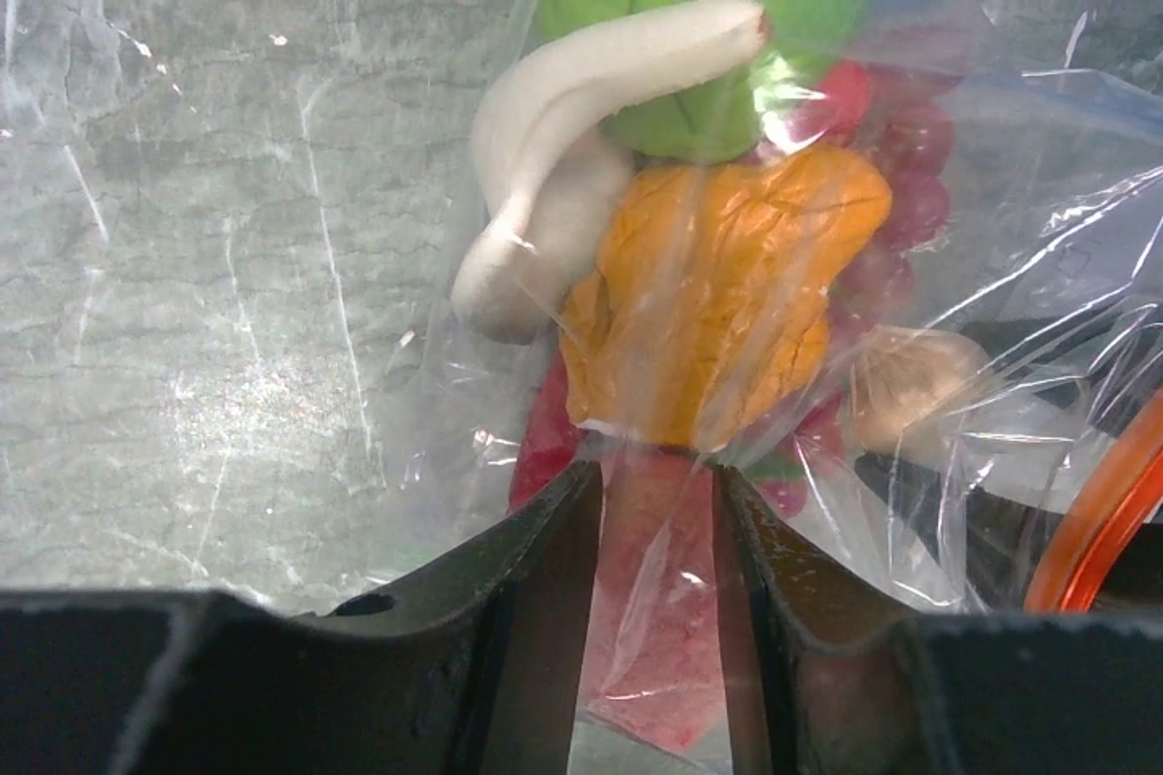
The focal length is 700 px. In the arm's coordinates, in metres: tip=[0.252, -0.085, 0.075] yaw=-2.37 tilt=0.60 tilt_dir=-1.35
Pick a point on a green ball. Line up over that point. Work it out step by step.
Green ball: pixel (696, 125)
Where the gripper would land: (632, 438)
Error right in the image ~ 0.016 m
Error up in the image ~ 0.070 m
Image right, in the arm's axes = (cos(yaw), sin(yaw)) = (cos(-2.37), sin(-2.37)) = (-0.717, -0.697)
Image up, in the arm's axes = (-sin(yaw), cos(yaw)) = (0.697, -0.717)
Move = error right * image right + error up * image up = 0.016 * (-0.717, -0.697) + 0.070 * (0.697, -0.717) = (0.037, -0.061) m
New position = tip + move = (0.252, -0.085) + (0.037, -0.061) = (0.289, -0.146) m
Length of the move = sqrt(0.037**2 + (-0.061)**2) = 0.071 m
Lined up to begin with (within 0.02 m)? 0.071 >= 0.02, so no
